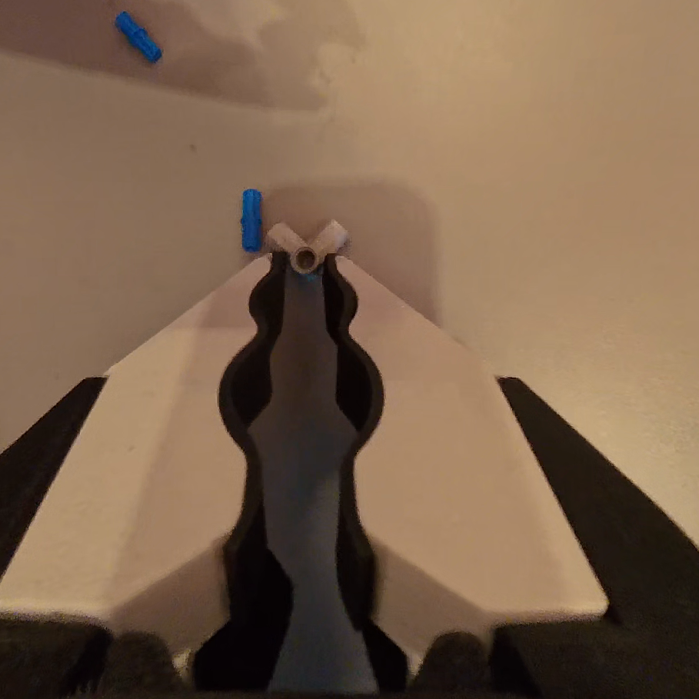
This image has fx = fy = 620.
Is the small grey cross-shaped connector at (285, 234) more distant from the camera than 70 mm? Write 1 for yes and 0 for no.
1

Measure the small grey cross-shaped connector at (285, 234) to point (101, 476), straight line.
94 mm

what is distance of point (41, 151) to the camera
172 mm

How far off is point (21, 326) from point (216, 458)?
121 mm

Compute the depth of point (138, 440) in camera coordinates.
81 mm

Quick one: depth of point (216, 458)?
80 mm

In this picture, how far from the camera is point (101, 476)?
76 mm

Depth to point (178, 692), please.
56 mm

